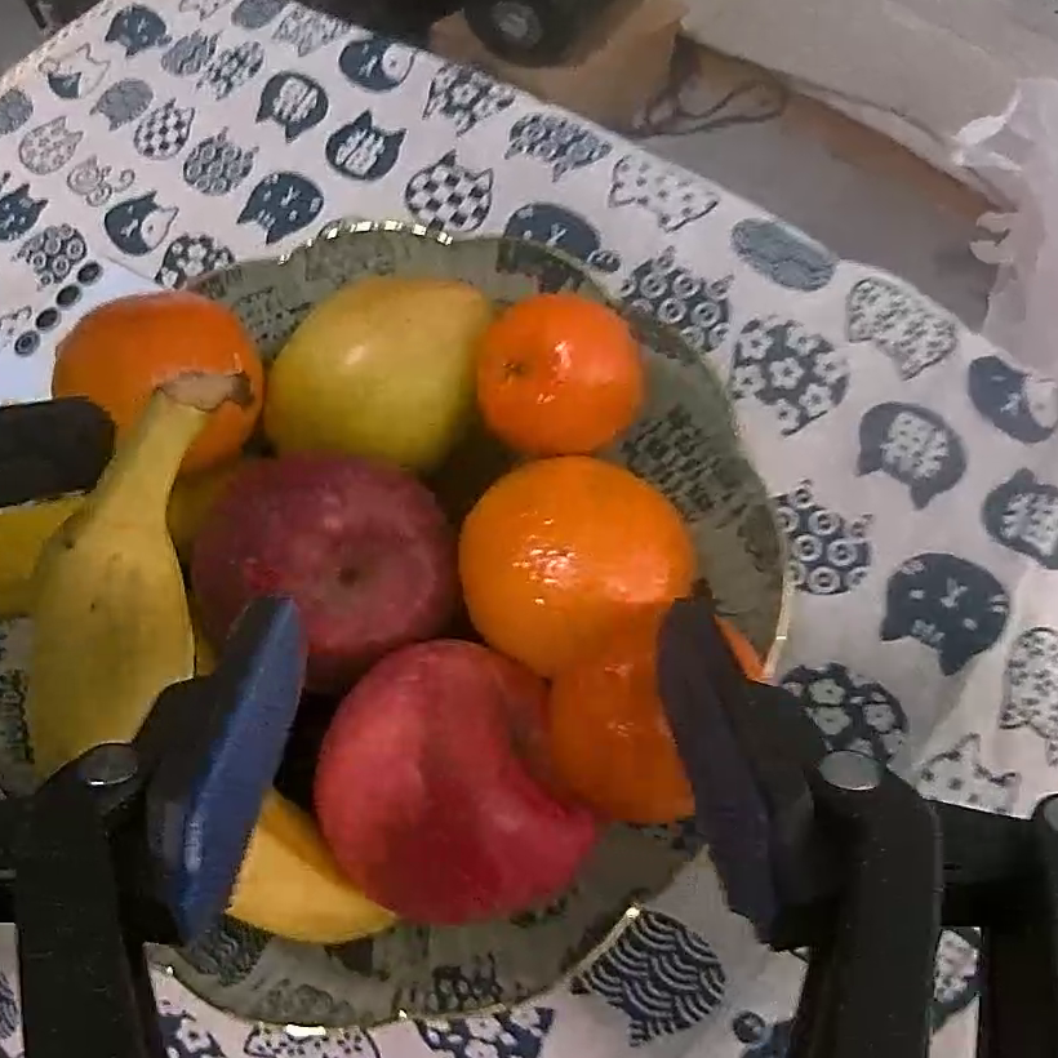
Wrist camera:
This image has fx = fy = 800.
Q1. With y growing downward, would a filter keeping objects whose y is greater than the y of the red apple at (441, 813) keep the smaller mandarin at (556, 370)?
[A] yes
[B] no
A1. B

Q2. Were the photo printed and hung upside down on a wall, which of the smaller mandarin at (556, 370) or the red apple would be seen nearer the ceiling?
[A] the red apple
[B] the smaller mandarin
A2. A

